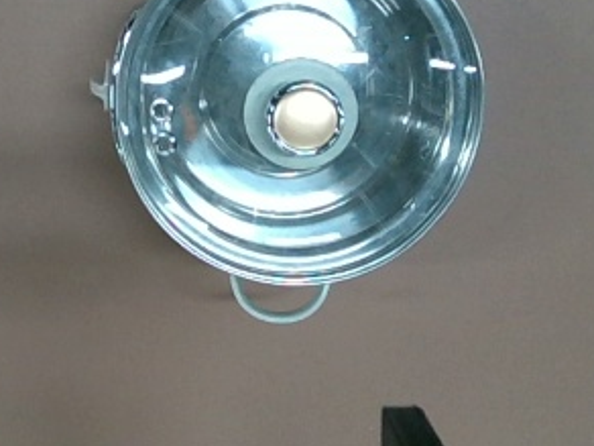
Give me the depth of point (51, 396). Roughly 69.1 cm.
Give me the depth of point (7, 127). Roughly 62.6 cm.
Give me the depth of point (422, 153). Roughly 55.5 cm.
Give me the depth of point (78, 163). Roughly 64.0 cm.
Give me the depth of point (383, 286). Roughly 69.2 cm.
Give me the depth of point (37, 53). Roughly 61.3 cm.
